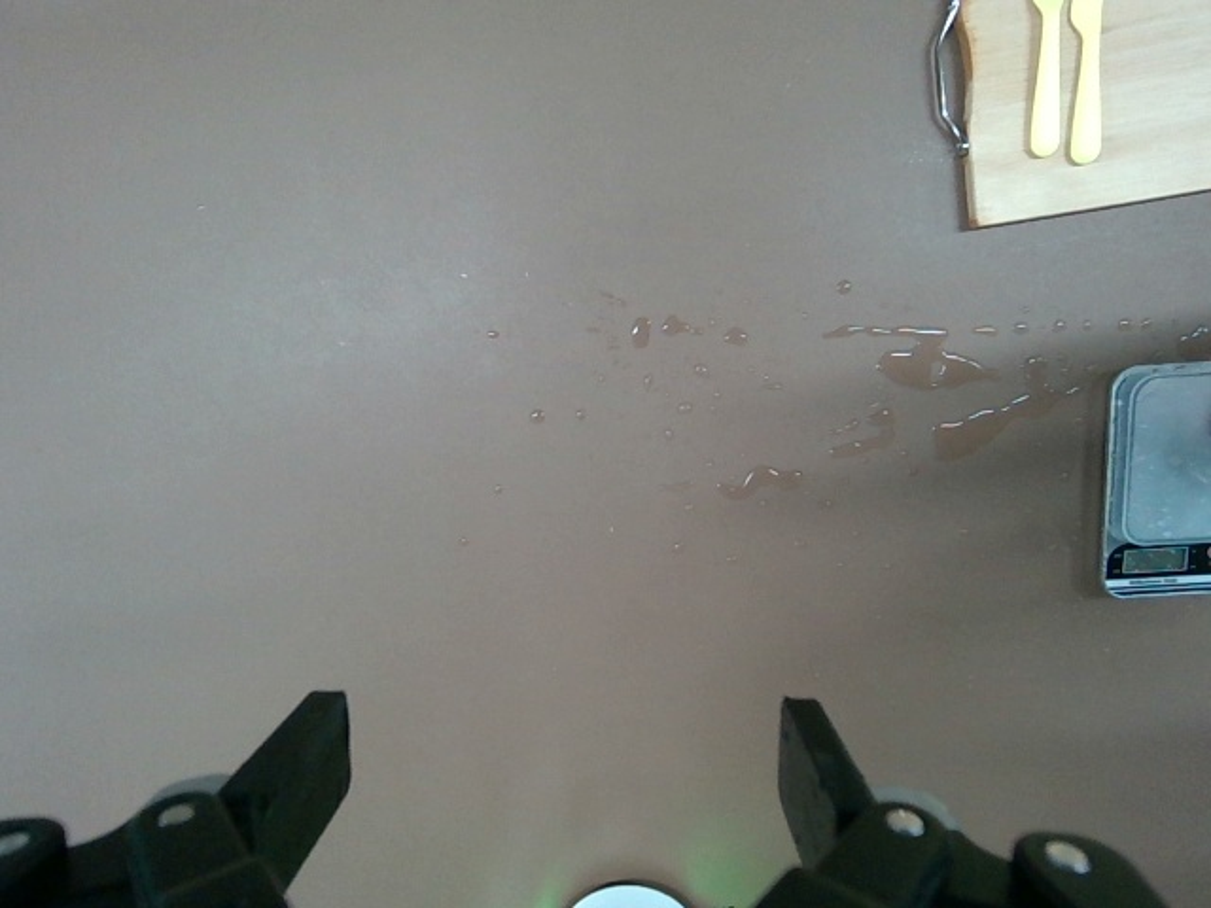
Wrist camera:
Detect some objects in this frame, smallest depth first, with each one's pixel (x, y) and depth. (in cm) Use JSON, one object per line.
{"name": "wooden cutting board", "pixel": [1157, 53], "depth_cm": 56.3}
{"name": "yellow utensil", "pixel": [1090, 59], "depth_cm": 56.3}
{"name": "yellow utensil", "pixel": [1045, 122], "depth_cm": 57.3}
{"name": "digital kitchen scale", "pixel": [1157, 532], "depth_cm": 61.0}

